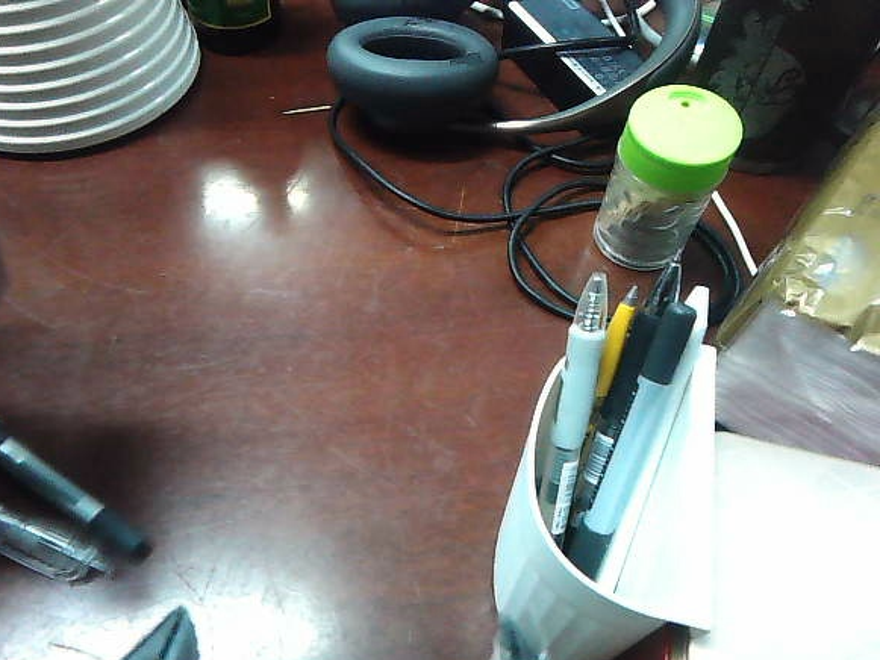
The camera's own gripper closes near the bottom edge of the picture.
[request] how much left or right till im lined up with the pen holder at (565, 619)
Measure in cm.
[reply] Right 5.7cm.
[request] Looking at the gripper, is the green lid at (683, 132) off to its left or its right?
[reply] Right.
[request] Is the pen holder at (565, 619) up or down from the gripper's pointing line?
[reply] Down.
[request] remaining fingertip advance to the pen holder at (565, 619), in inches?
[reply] 3.0in.
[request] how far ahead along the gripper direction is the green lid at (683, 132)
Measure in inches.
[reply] 10.2in.
